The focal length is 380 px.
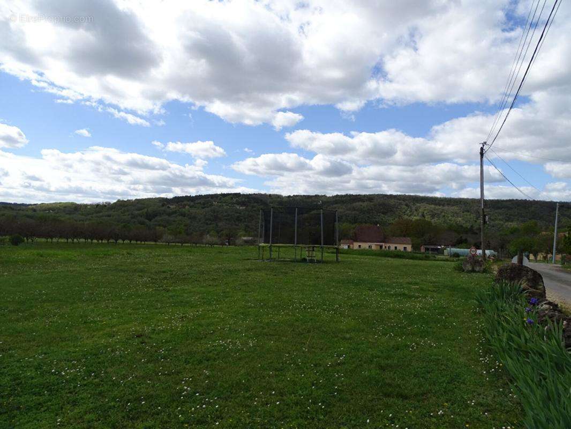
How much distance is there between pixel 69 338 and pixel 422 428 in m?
7.08

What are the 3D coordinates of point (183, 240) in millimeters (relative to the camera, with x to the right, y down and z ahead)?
(-18616, 4765, 69500)

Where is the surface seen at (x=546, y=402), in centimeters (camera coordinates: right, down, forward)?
(273, 196, 396)

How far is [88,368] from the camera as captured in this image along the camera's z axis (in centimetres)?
646

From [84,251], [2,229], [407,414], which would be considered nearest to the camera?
[407,414]

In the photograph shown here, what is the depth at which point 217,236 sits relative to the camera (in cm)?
7781

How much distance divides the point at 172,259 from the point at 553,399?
25.0 meters

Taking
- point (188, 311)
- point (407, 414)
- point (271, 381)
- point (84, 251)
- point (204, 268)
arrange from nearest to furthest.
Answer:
1. point (407, 414)
2. point (271, 381)
3. point (188, 311)
4. point (204, 268)
5. point (84, 251)

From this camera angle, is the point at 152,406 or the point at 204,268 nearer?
the point at 152,406

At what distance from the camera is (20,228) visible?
5122cm

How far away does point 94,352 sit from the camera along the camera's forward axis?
716 cm

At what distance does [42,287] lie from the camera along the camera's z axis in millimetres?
13445

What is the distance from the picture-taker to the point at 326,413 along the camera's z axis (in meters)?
5.07

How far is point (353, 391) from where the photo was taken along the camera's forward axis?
562 centimetres

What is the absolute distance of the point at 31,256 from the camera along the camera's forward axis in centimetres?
2595

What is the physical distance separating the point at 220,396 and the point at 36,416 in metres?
2.41

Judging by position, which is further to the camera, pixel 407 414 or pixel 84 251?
pixel 84 251

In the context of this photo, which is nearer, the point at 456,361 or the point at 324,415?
the point at 324,415

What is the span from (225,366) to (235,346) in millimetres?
909

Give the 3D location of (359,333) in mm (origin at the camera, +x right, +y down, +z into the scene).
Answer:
(1619, 2607, 8328)

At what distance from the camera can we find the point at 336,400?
5375mm

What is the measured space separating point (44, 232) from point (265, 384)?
190 feet

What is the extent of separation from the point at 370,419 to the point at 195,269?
1565cm
